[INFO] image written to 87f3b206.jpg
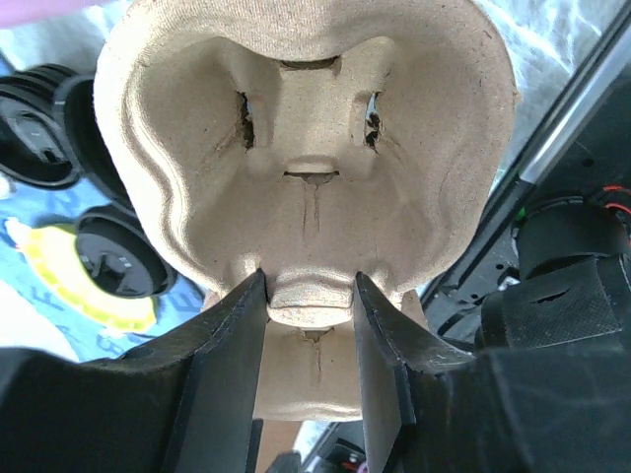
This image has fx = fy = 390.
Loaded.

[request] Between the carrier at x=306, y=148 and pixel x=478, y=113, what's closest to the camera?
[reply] pixel x=478, y=113
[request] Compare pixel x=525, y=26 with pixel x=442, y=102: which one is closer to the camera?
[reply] pixel x=442, y=102
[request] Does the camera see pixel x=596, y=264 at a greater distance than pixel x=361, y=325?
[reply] Yep
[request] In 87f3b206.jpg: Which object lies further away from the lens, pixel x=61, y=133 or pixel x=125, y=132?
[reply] pixel x=61, y=133
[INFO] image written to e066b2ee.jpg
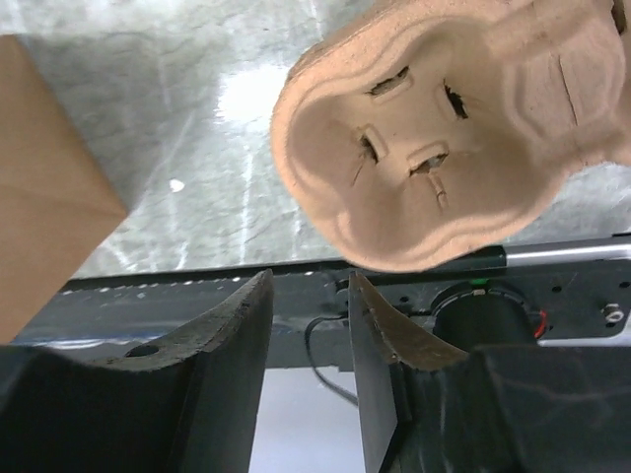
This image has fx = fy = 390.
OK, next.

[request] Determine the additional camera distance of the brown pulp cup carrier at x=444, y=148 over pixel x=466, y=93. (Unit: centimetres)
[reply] 2.7
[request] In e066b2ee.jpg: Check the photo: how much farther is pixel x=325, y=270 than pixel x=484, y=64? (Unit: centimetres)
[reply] 14.7
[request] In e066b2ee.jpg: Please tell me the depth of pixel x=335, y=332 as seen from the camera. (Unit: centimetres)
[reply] 31.9
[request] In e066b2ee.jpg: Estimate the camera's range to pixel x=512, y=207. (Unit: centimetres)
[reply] 16.1
